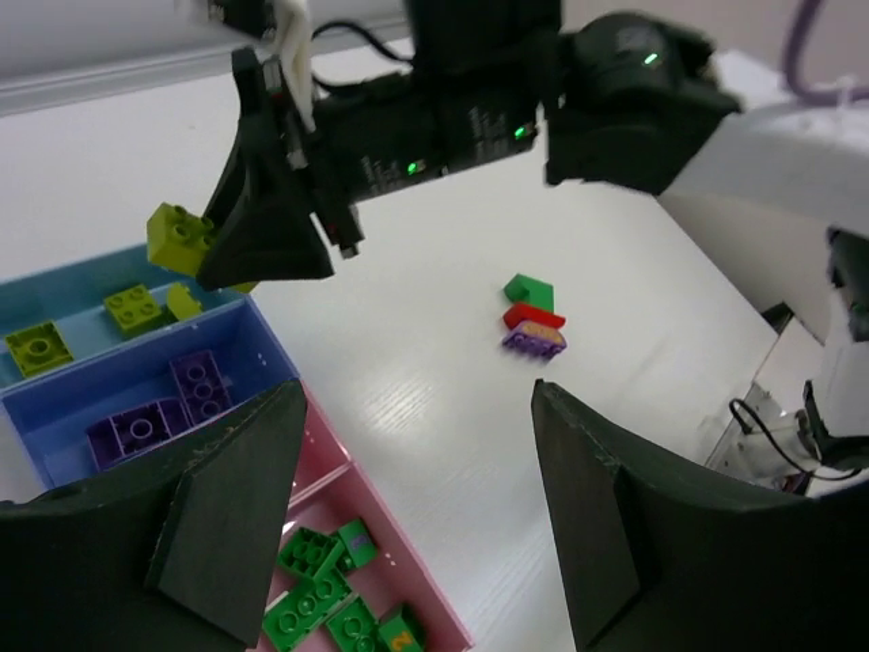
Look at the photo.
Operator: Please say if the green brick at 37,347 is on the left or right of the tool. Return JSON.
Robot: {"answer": "left"}
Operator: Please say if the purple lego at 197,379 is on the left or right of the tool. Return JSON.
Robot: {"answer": "left"}
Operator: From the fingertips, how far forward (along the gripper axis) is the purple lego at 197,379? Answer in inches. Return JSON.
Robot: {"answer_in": 6.0}
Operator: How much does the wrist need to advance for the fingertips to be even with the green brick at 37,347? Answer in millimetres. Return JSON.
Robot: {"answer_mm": 154}
